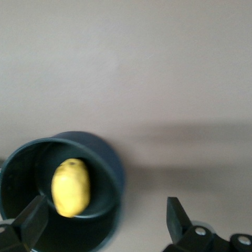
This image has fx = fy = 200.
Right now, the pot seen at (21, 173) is twenty centimetres from the gripper tips.
